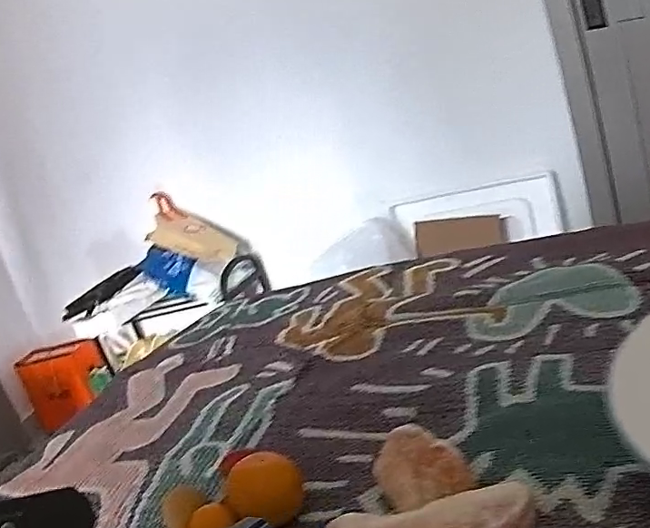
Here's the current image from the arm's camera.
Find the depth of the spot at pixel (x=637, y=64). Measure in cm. 148.8
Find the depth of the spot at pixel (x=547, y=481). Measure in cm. 25.7
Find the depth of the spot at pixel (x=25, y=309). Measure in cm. 266.3
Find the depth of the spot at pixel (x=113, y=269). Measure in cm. 238.5
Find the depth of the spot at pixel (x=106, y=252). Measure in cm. 237.2
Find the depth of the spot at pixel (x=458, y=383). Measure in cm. 35.7
